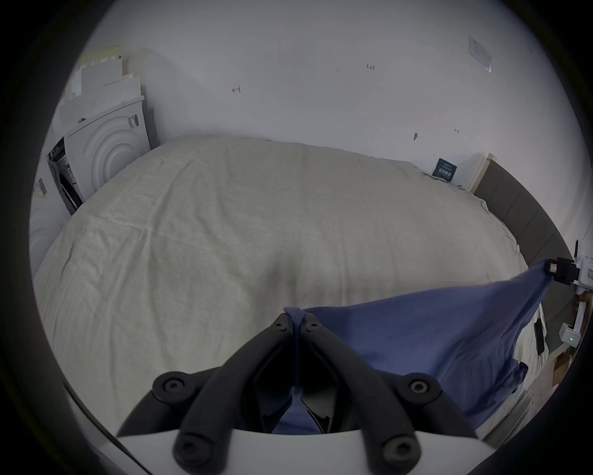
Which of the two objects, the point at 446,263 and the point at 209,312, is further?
the point at 446,263

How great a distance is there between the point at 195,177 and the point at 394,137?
3.137ft

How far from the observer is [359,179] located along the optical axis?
1.773 feet

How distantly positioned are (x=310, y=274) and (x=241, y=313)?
12.3cm

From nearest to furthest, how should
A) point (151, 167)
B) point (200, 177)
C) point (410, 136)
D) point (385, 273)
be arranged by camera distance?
point (385, 273) < point (200, 177) < point (151, 167) < point (410, 136)

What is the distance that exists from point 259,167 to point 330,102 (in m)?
0.545

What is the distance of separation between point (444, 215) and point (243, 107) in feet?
3.397

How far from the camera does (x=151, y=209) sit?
340 mm

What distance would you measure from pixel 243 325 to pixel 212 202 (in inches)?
11.27

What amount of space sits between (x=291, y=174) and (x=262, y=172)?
0.293 feet

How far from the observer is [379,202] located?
0.454 meters

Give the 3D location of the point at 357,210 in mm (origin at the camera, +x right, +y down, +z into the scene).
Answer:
(148, -68, 412)

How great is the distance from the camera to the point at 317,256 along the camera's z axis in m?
0.304

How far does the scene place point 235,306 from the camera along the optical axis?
23.0 centimetres

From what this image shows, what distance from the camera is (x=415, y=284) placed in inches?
11.11

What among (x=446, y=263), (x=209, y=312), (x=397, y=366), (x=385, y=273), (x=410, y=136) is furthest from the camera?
(x=410, y=136)

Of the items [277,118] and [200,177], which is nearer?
[200,177]

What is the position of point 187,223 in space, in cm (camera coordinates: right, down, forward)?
(-23.1, -3.1, 32.2)

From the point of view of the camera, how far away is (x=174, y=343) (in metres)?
0.176

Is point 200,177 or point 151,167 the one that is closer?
point 200,177

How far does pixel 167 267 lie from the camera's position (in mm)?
251

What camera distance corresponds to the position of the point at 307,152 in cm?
67.0

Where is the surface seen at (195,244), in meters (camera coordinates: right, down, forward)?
(-0.187, 0.012, 0.290)
